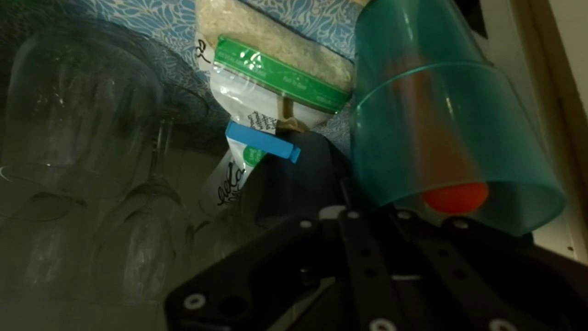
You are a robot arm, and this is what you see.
How far is the teal cup at <482, 142> from me, looking through this camera? A rough figure will do. -> 127 mm
distance the teal cup at <482, 142> and pixel <502, 50>
A rough figure will do. -> 171 mm
Estimate depth: pixel <186, 28>. A rough figure will do. -> 233 mm
Depth of pixel <63, 100> from the viewer? A rough figure will do. -> 208 mm
Let me know the depth of pixel <220, 238>. A rough figure will do. -> 389 mm
